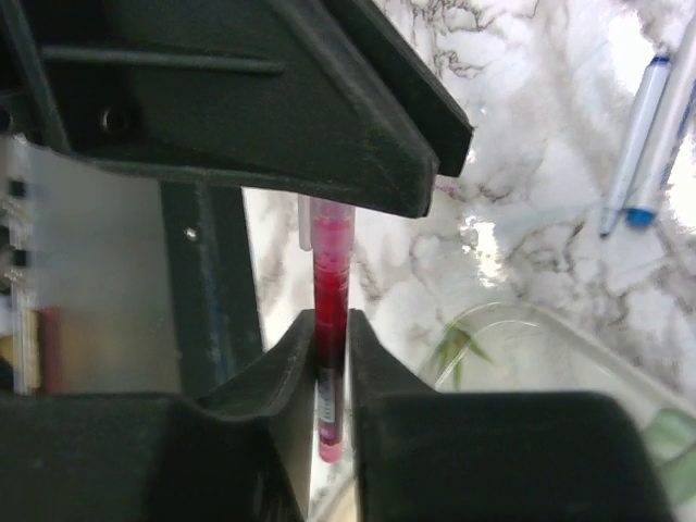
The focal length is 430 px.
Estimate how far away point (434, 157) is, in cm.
7.9
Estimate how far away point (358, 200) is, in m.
0.09
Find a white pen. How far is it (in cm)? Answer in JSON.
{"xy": [656, 75], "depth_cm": 19.3}
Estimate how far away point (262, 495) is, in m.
0.07
